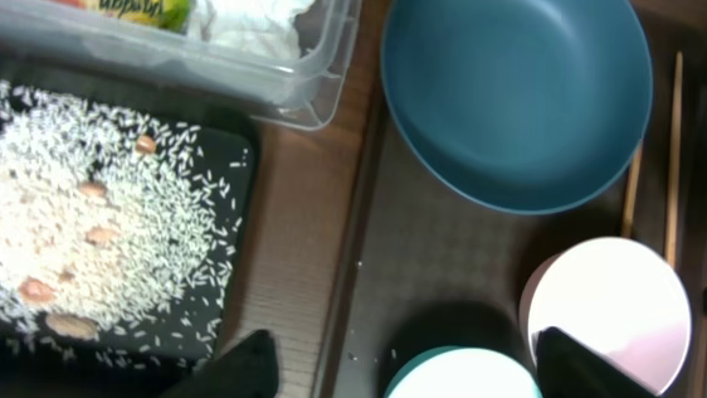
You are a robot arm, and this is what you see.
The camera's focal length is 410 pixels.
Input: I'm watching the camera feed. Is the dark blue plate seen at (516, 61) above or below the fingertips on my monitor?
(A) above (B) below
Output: A
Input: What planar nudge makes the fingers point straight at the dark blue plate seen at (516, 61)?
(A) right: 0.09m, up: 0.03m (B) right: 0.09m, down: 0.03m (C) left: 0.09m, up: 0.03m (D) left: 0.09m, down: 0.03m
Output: A
